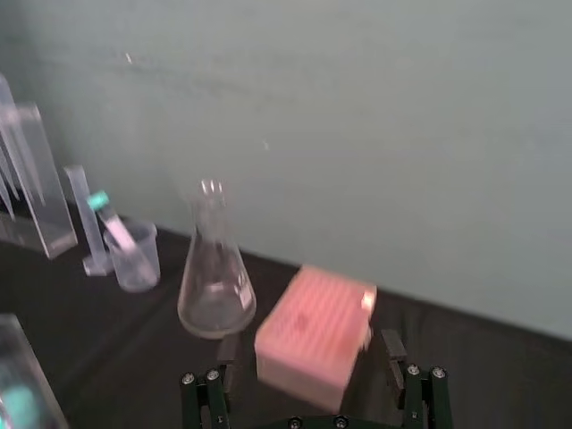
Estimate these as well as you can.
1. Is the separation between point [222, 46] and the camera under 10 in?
no
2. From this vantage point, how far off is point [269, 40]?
19 in
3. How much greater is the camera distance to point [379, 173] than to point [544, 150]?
4 in
